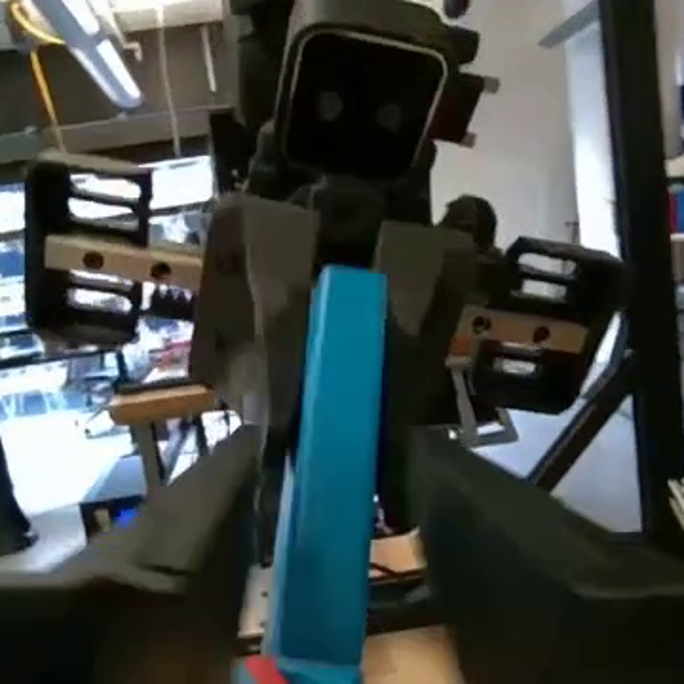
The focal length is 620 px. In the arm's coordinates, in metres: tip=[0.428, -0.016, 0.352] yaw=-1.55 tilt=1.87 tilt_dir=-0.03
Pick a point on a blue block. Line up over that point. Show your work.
Blue block: pixel (323, 534)
Spot straight below the gripper: (342, 482)
Gap right in the image ~ -0.005 m
Gap up in the image ~ -0.003 m
Image right, in the arm's axes = (cos(yaw), sin(yaw)) = (cos(-1.55), sin(-1.55)) = (0.021, -1.000)
Image up, in the arm's axes = (-sin(yaw), cos(yaw)) = (1.000, 0.021)
Move = gap right * image right + gap up * image up = -0.005 * (0.021, -1.000) + (-0.003) * (1.000, 0.021) = (-0.003, 0.005) m
Goal = tip + move = (0.428, -0.016) + (-0.003, 0.005) = (0.425, -0.011) m
Distance to move = sqrt((-0.003)**2 + 0.005**2) = 0.006 m
Lined up before the move (within 0.02 m)? 0.006 < 0.02, so yes
